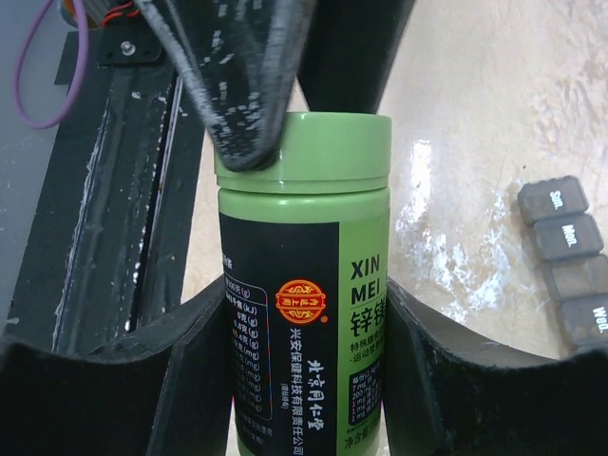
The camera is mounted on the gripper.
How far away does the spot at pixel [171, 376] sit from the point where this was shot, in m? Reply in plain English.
Relative to the camera, the spot at pixel [171, 376] sits at a depth of 0.069 m.
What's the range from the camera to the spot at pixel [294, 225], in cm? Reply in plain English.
In this image, the depth of the spot at pixel [294, 225] is roughly 8.6 cm.
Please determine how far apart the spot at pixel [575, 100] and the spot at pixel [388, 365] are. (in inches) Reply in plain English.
Taking depth into account, the spot at pixel [575, 100] and the spot at pixel [388, 365] are 12.1 in apart.
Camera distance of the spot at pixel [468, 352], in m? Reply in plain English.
The distance from the camera to the spot at pixel [468, 352] is 0.071 m.
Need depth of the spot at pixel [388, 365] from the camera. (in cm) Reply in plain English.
From where the picture was taken, the spot at pixel [388, 365] is about 11.5 cm away.
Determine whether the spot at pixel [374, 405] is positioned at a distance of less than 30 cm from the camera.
yes
